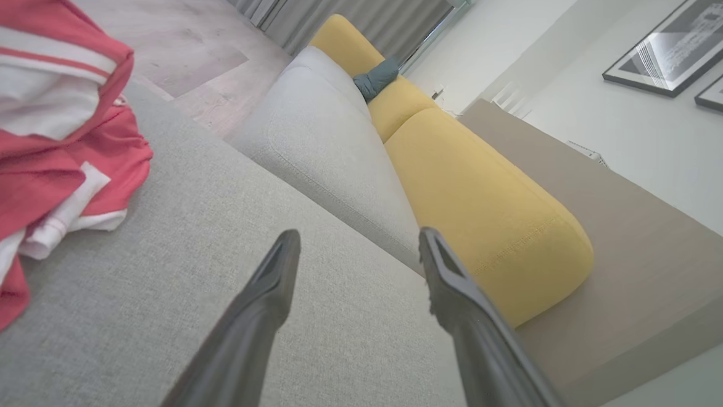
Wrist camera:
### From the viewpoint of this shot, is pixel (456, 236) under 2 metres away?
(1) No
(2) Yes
(2)

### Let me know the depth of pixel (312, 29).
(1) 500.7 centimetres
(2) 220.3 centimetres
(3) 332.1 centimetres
(3)

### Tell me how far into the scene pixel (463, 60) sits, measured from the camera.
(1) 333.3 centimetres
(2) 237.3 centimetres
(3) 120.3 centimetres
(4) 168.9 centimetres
(2)

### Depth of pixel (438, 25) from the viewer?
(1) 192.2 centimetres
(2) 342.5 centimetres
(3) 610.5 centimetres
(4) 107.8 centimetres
(2)

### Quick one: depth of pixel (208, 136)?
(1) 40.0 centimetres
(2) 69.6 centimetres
(1)

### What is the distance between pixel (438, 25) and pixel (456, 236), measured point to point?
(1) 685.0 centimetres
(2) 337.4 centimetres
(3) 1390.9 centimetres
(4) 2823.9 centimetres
(2)

